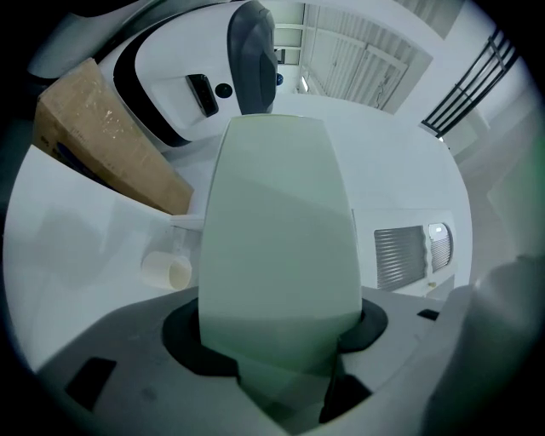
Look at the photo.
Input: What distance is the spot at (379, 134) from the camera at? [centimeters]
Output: about 69.8 cm
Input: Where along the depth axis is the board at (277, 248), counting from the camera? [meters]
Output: about 0.073 m
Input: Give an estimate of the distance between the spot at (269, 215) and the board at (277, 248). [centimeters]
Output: about 2.1 cm
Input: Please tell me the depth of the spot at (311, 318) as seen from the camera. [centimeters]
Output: about 6.1 cm
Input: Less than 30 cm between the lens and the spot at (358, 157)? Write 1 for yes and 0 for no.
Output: 0
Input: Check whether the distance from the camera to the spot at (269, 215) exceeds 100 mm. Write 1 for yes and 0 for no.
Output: 0
